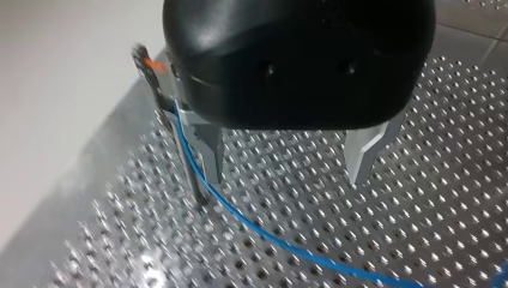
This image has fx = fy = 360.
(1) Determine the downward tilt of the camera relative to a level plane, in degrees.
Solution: Approx. 54 degrees
